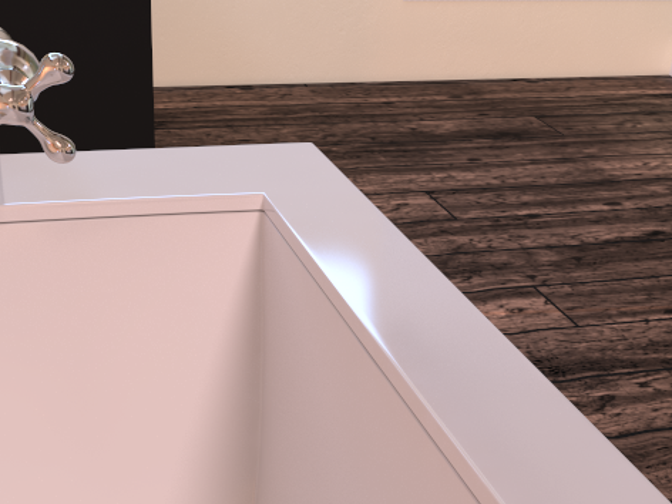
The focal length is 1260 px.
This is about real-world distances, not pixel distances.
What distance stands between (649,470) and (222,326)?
109 centimetres

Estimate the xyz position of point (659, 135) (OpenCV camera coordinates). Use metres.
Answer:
(0.98, -0.35, 3.83)

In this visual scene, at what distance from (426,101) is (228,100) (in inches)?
24.6

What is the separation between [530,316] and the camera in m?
2.52

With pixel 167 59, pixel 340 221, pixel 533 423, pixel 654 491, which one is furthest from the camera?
pixel 167 59

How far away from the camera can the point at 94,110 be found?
288 cm

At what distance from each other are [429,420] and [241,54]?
3.45 metres

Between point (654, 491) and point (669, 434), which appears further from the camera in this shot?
point (669, 434)

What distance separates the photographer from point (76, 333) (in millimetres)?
1085

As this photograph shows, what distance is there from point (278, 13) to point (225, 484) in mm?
3083

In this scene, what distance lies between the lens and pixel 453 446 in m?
0.71

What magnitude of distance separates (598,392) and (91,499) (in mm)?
1305

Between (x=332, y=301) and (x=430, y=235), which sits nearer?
(x=332, y=301)

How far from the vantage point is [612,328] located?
249cm

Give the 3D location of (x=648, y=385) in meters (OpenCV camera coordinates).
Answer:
(0.57, 0.24, 2.26)

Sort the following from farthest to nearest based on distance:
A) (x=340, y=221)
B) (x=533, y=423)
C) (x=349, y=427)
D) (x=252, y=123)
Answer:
(x=252, y=123), (x=340, y=221), (x=349, y=427), (x=533, y=423)

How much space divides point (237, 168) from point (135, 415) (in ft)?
0.79

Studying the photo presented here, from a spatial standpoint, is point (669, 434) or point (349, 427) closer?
point (349, 427)

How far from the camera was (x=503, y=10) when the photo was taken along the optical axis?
4304mm

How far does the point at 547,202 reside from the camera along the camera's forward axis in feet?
10.5

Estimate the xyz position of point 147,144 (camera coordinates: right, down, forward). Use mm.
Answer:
(-429, -242, 2949)

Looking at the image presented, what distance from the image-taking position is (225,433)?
1144 mm

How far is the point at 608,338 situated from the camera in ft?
8.02
